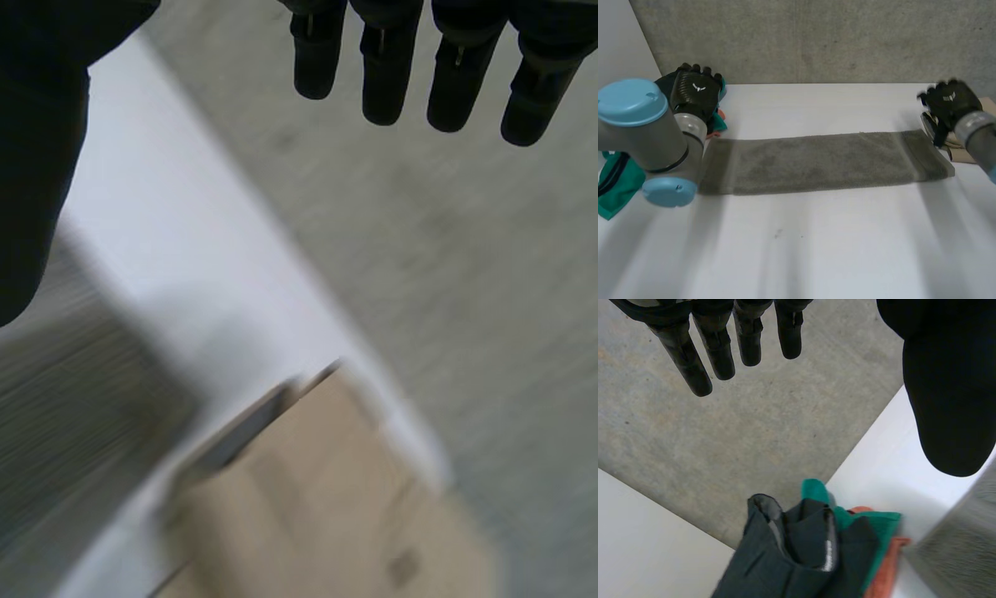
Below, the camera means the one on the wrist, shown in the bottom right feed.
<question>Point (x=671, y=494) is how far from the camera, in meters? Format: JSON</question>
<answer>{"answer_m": 0.59}</answer>
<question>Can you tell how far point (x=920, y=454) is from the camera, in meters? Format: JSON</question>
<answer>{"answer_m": 0.38}</answer>
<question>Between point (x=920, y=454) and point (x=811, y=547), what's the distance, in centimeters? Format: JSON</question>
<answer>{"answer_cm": 22}</answer>
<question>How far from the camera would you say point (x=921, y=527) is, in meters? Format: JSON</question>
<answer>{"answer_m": 0.29}</answer>
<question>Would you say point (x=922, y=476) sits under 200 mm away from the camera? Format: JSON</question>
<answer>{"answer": false}</answer>
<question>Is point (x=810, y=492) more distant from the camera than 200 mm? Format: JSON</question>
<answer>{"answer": true}</answer>
